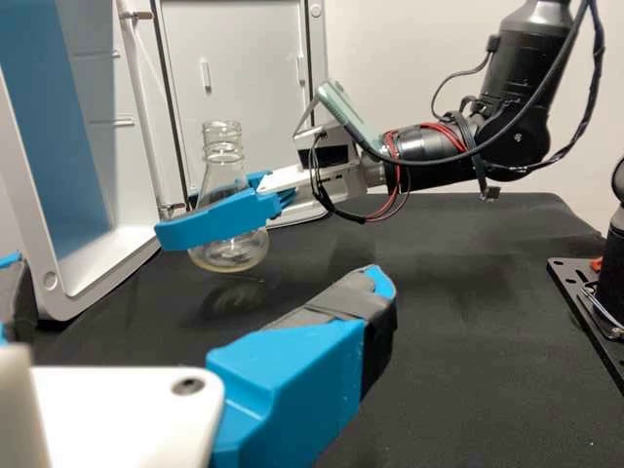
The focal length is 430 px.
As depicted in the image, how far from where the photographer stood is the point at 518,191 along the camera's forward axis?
0.80 meters

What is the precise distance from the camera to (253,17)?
1.994ft

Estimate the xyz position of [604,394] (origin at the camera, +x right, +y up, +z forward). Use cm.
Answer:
(22.0, -11.8, 33.0)

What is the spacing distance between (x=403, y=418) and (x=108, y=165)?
20.42 inches

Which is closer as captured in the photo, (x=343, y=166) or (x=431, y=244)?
(x=343, y=166)

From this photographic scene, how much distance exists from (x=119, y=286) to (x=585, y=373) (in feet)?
1.62

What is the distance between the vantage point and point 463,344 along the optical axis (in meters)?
0.39

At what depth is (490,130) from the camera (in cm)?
39.5

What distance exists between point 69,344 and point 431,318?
0.36 meters

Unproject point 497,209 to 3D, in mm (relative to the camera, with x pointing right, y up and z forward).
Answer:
(309, 44, 722)

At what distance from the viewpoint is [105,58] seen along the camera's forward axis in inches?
22.39

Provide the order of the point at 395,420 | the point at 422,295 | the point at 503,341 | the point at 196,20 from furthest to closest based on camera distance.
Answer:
the point at 196,20 → the point at 422,295 → the point at 503,341 → the point at 395,420

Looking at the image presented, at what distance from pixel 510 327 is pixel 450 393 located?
0.12 metres

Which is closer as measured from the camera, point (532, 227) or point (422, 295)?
point (422, 295)

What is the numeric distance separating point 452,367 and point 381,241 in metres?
0.28

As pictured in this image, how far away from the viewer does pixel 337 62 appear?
0.75m

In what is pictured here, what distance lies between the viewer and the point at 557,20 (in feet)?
1.19

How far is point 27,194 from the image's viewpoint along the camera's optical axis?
40.7cm

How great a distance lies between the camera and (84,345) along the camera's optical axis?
428 mm

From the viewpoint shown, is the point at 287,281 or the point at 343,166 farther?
the point at 287,281

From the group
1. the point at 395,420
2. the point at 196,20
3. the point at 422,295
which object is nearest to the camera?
the point at 395,420

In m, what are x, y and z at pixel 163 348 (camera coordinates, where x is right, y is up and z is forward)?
(-0.139, -0.107, 0.416)

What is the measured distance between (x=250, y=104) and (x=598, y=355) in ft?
1.70
